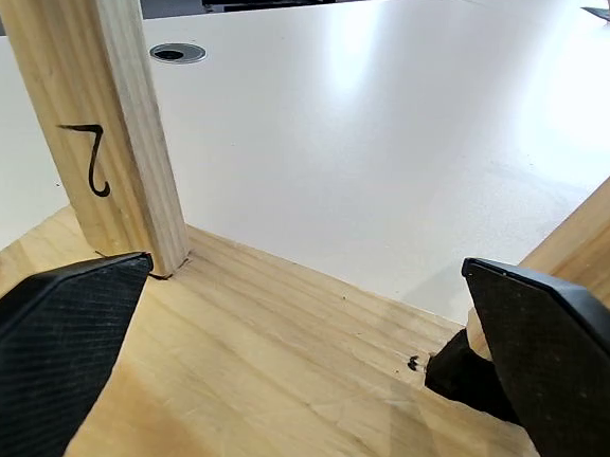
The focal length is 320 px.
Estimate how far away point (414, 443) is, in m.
0.12
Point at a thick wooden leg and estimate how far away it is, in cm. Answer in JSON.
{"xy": [72, 23], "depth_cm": 10.7}
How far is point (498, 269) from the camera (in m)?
0.08
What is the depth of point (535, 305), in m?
0.07
